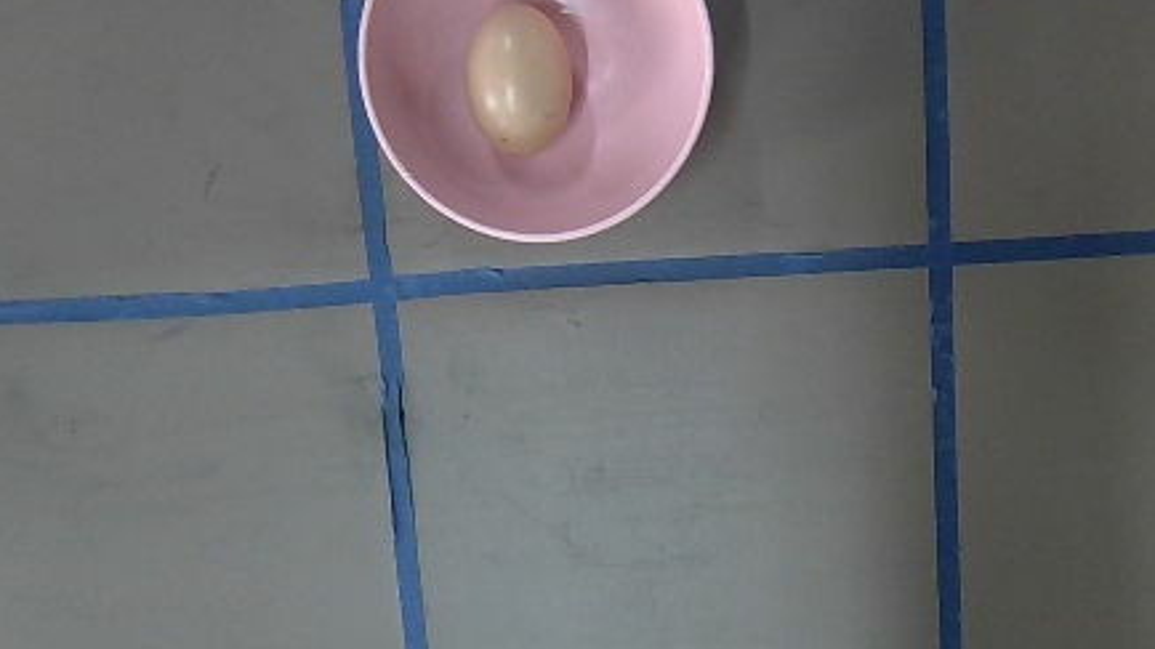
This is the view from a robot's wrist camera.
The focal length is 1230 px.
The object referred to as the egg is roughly 60mm long.
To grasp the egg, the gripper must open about 43mm.
